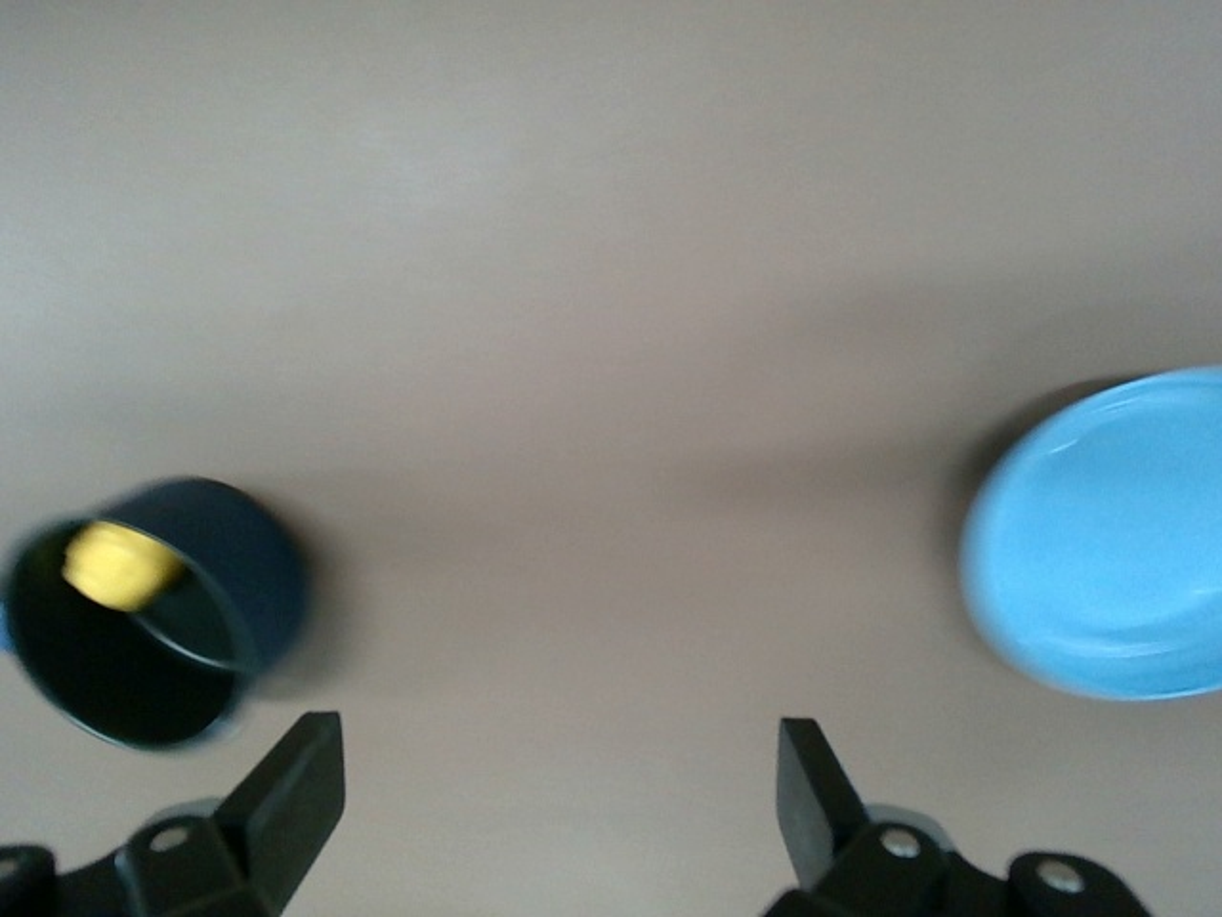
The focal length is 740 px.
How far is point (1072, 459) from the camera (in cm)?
41.7
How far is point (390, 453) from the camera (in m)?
0.484
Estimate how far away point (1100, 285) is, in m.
0.389
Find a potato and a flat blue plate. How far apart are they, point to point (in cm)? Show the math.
Potato: at (119, 560), depth ~ 44.9 cm
Flat blue plate: at (1108, 537), depth ~ 42.9 cm
Gap in the image plane ~ 59.3 cm
Depth gap = 44.9 - 42.9 = 2.0 cm
Total distance = sqrt(gap in the image plane**2 + depth gap**2) = sqrt(59.3**2 + 2.0**2) = 59.3 cm
